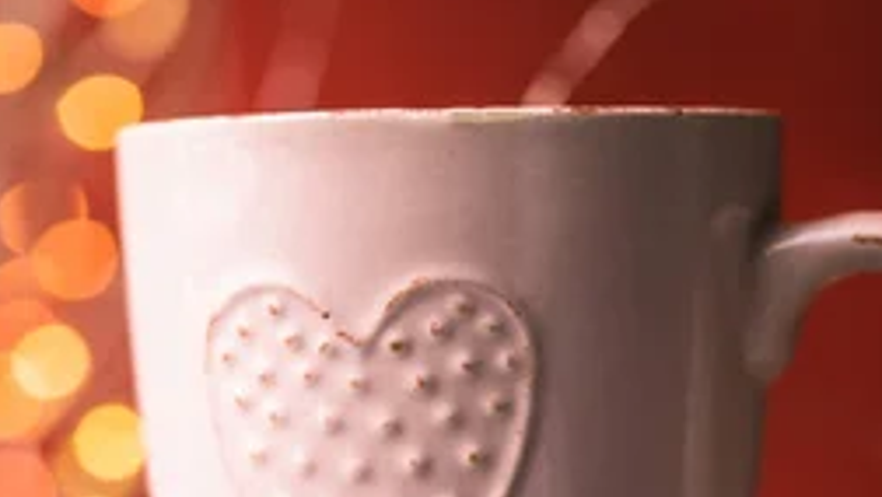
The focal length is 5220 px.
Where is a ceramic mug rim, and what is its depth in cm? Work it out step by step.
Position in the image: (463, 120)
Opposite edges: (120, 134), (778, 113)
Span in pixels = sqrt((778 - 120)**2 + (134 - 113)**2) = 658 px
Real span ~ 8.7 cm
Distance = focal length * real span / span in pixels = 5220 * 8.7 / 658 = 69.0 cm
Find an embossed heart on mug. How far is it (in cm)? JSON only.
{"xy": [372, 453], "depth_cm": 70.2}
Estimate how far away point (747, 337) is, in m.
0.71
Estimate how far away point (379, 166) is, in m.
0.69
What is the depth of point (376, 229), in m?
0.69
